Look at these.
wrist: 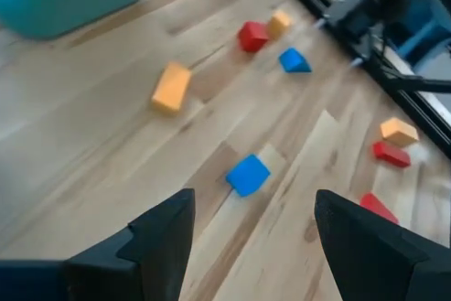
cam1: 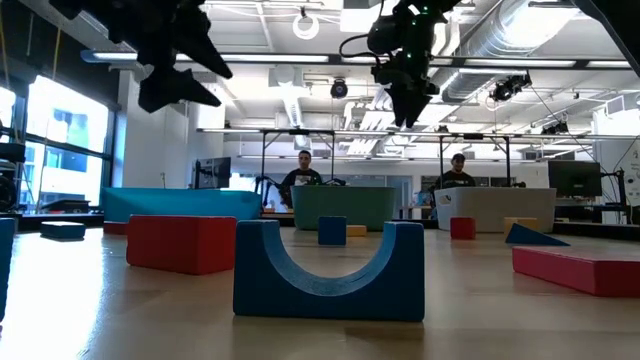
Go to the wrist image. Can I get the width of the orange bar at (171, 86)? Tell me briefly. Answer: It's about 0.033 m across.
